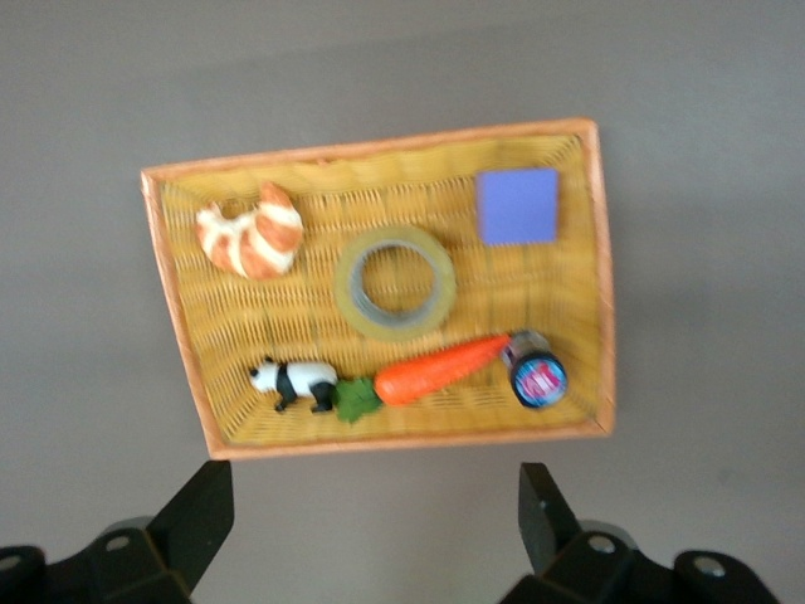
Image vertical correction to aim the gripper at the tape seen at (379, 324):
up
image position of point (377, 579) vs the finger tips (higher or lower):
lower
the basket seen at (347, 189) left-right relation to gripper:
left
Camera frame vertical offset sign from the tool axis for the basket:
up
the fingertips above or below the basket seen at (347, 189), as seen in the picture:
below
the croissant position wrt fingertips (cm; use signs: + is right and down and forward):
[-13, -9, 29]
